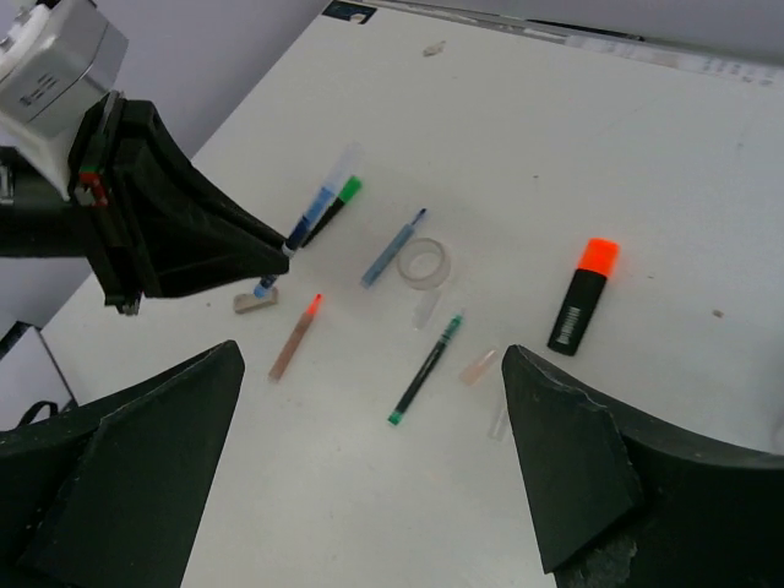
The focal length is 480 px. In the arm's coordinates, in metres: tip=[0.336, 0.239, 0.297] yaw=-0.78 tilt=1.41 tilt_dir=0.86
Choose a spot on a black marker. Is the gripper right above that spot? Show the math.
Black marker: at (581, 297)
Where the gripper would land: (522, 482)
Gap right in the picture ≈ 0.070 m
Gap up in the picture ≈ 0.141 m
Picture right, in the arm's axes = (cos(yaw), sin(yaw)) = (cos(-0.78), sin(-0.78)) = (0.711, -0.703)
Picture up, in the arm's axes = (-sin(yaw), cos(yaw)) = (0.703, 0.711)
Move = gap right × picture right + gap up × picture up = 0.070 × (0.711, -0.703) + 0.141 × (0.703, 0.711) = (0.149, 0.051) m
Goal = tip + move = (0.336, 0.239) + (0.149, 0.051) = (0.485, 0.290) m
Distance to move = √(0.149² + 0.051²) = 0.157 m
Lined up (within 0.02 m)? 0.157 ≥ 0.02, so no
